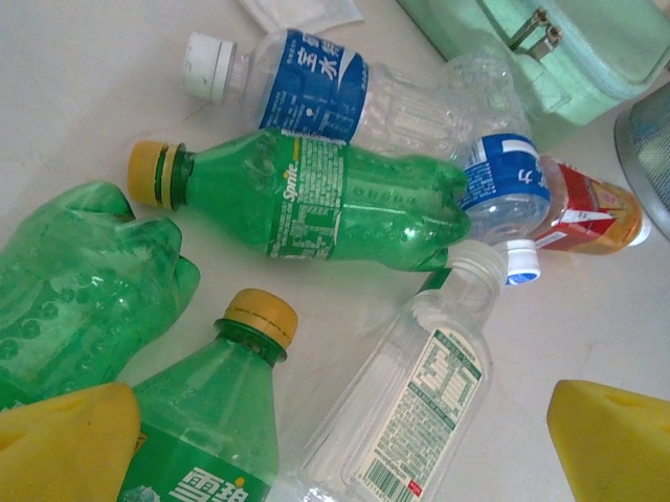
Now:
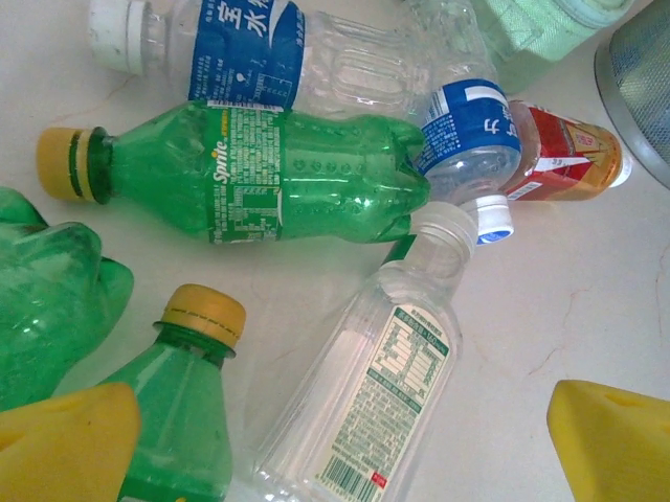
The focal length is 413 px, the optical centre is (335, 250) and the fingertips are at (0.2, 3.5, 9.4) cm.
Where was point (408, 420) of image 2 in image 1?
[443, 435]
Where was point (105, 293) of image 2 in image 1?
[177, 285]
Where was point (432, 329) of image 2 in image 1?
[467, 354]
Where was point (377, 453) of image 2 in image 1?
[414, 462]
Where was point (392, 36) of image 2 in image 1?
[439, 89]
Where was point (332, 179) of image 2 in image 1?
[385, 208]
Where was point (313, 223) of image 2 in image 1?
[363, 246]
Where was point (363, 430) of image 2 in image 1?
[403, 438]
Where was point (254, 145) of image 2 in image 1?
[321, 171]
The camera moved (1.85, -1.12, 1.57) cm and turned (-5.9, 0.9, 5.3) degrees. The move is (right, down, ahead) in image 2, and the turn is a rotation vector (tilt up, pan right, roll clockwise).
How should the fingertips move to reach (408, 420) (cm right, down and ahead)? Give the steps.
Match in image 1: (443, 435)
Lens distortion: small
Without the rotation = (443, 435) rotated by (5.9, -0.9, -5.3) degrees = (446, 376)
Shift in y = 376 - 420 = -44 px
Pixels from centre = 376 - 250 = 126 px
Depth = (focal length × move down - pixels from centre × move ahead) / shift = (413 × (-1.12) - 126 × 1.57) / (-44) = (-462.56 - 197.82) / (-44) = -660.38 / (-44) = 15.0 cm
Right of the camera = (x - centre x) × depth / focal length = (408 - 335) × 15.0 / 413 = 2.7 cm
Down from the camera = (y - centre y) × depth / focal length = (420 - 250) × 15.0 / 413 = 6.2 cm
From the fingertips = (right, down, depth) - fingertips = (2.7, 6.2, 15.0) - (0.2, 3.5, 9.4) = (2.5, 2.7, 5.6) cm
Would closing now pinch that exact spot? no
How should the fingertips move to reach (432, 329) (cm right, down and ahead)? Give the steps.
Match in image 1: (467, 354)
Lens distortion: small
Without the rotation = (467, 354) rotated by (5.9, -0.9, -5.3) degrees = (464, 297)
Shift in x = 464 - 432 = 32 px
Pixels from centre = 464 - 335 = 129 px
Depth = (focal length × move right - pixels from centre × move ahead) / shift = (413 × 1.85 - 129 × 1.57) / 32 = (764.05 - 202.53) / 32 = 561.52 / 32 = 17.5 cm
Right of the camera = (x - centre x) × depth / focal length = (432 - 335) × 17.5 / 413 = 4.1 cm
Down from the camera = (y - centre y) × depth / focal length = (329 - 250) × 17.5 / 413 = 3.3 cm
From the fingertips = (right, down, depth) - fingertips = (4.1, 3.3, 17.5) - (0.2, 3.5, 9.4) = (3.9, -0.2, 8.1) cm
Would closing now pinch that exact spot? no
